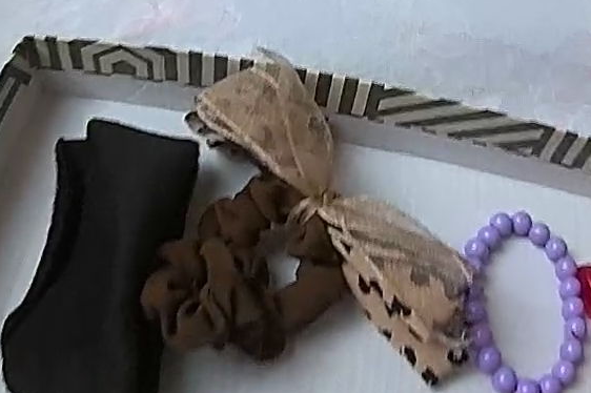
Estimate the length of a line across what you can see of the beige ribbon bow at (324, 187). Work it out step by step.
True span ≈ 12.6 cm
Edge pixels: (226, 77), (463, 341)
Span in the image = √((463 − 226)² + (341 − 77)²) = 355 px
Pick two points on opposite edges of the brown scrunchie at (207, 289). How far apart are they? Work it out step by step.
True span ≈ 4.9 cm
Edge pixels: (197, 226), (291, 334)
Span in the image = √((291 − 197)² + (334 − 226)²) = 143 px
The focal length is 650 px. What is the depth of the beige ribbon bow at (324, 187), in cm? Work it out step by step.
Depth = focal length × true span ÷ span in the image = 650 × 12.6 ÷ 355 = 23.1 cm
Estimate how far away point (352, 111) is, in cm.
25.4
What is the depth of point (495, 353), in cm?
22.6
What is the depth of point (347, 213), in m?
0.217
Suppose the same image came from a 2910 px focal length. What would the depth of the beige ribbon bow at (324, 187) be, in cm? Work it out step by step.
Depth = focal length × true span ÷ span in the image = 2910 × 12.6 ÷ 355 = 103.3 cm
